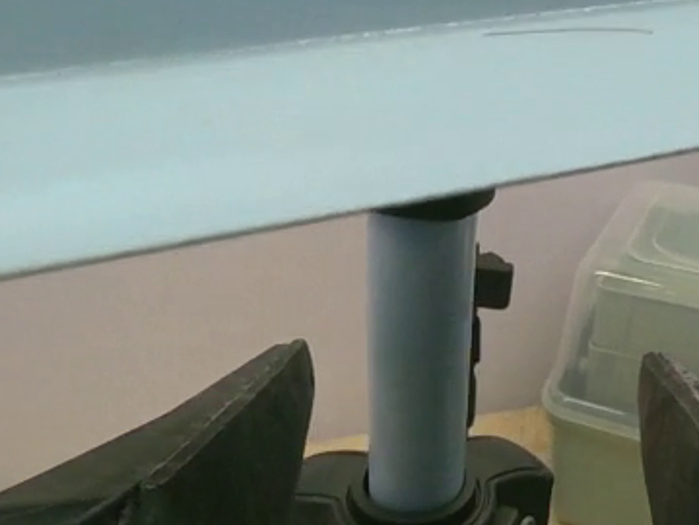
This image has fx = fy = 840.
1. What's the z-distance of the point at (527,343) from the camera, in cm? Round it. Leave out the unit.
71
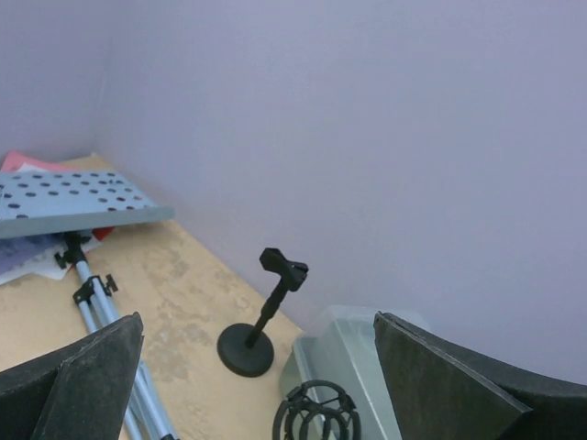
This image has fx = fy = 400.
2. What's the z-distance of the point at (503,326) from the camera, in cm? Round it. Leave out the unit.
65
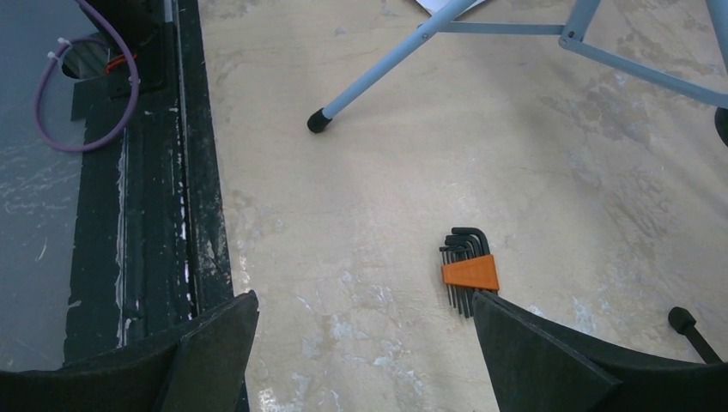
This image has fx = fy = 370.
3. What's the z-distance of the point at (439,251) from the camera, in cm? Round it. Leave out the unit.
35
